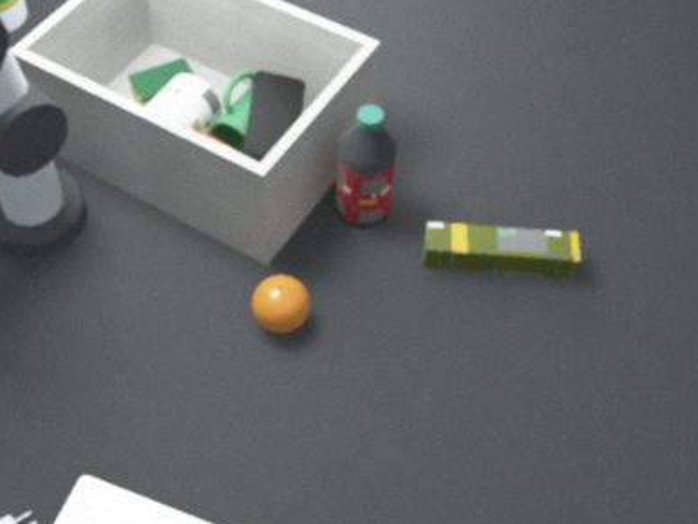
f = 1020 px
(1) Please compute the straight-line distance between the bottle at (x=366, y=170) and the box at (x=501, y=250). (Unit: m)
Solution: 0.19 metres
(2) The box at (x=501, y=250) is how far from the camera (m)?
Solution: 1.24 metres
(3) Say the depth of the bottle at (x=366, y=170). (Unit: m)
Solution: 1.21 metres
(4) What is the distance between the phone at (x=272, y=111) and the point at (x=333, y=4), measured point to point (m)?
Solution: 0.33 metres
(5) Judging from the image, how far is the point at (x=548, y=107) from the point at (x=40, y=264) (m)?
Solution: 0.72 metres
